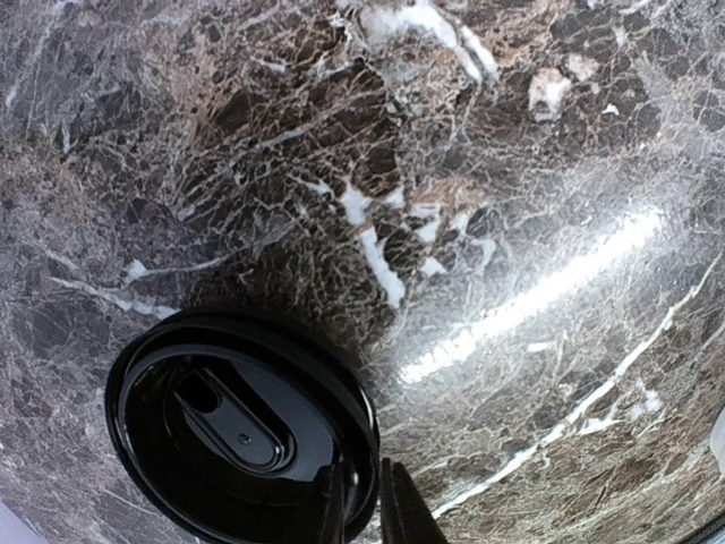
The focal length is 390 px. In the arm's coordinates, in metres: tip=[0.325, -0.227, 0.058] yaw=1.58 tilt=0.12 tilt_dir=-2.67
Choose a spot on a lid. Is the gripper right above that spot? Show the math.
Lid: pixel (230, 405)
Spot straight below the gripper: (367, 393)
Gap right in the picture: about -0.042 m
Gap up in the picture: about 0.007 m (measured parallel to the ground, though from here the point appears below the landing spot)
Picture right, in the arm's axes = (cos(yaw), sin(yaw)) = (cos(1.58), sin(1.58)) = (-0.009, 1.000)
Picture up, in the arm's axes = (-sin(yaw), cos(yaw)) = (-1.000, -0.009)
Move = gap right * picture right + gap up * picture up = -0.042 * (-0.009, 1.000) + 0.007 * (-1.000, -0.009) = (-0.007, -0.042) m
Target = tip + move = (0.325, -0.227) + (-0.007, -0.042) = (0.318, -0.269) m
Length of the move = sqrt((-0.007)^2 + (-0.042)^2) = 0.043 m
Lined up (within 0.02 m)? 0.043 >= 0.02, so no
